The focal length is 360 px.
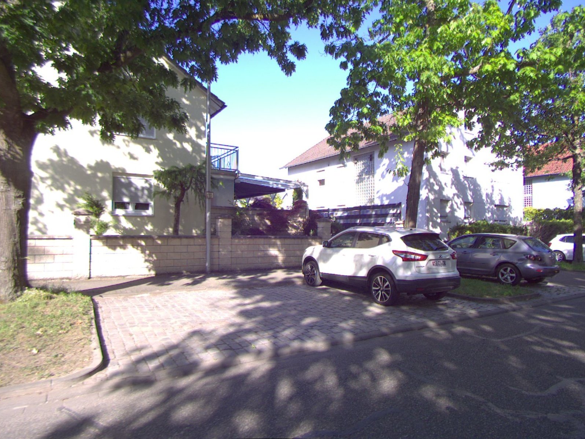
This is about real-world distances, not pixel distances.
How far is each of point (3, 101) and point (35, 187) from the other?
6.52m

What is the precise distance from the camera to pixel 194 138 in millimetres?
13728

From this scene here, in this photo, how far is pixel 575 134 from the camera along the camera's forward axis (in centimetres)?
1340

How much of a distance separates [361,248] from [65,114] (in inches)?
261

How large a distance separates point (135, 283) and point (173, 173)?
4.26 m

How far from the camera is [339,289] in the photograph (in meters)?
9.02

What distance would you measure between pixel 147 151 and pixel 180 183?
176cm

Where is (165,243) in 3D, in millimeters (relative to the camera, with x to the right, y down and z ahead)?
(-3741, 679, 10409)

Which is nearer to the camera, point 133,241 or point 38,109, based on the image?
point 38,109

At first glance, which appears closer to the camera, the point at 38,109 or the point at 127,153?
the point at 38,109

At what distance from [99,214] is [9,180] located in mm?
6057

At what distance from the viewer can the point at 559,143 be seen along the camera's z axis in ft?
56.4

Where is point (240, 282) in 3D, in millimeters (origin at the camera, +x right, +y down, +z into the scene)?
(-1385, 1591, 9358)

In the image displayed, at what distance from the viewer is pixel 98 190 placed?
11840 mm

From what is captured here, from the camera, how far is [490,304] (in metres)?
7.90

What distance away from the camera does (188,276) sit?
9.72m

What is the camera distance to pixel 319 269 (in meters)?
9.61

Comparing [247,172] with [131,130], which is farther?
[247,172]

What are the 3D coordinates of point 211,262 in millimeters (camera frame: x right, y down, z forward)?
(-2547, 1296, 11145)

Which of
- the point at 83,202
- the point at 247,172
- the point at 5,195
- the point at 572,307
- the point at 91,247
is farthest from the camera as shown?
the point at 247,172

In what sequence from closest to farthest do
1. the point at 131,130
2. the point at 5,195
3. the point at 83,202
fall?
1. the point at 5,195
2. the point at 131,130
3. the point at 83,202

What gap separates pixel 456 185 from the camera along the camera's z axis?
74.6 feet

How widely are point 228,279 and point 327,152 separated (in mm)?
19167
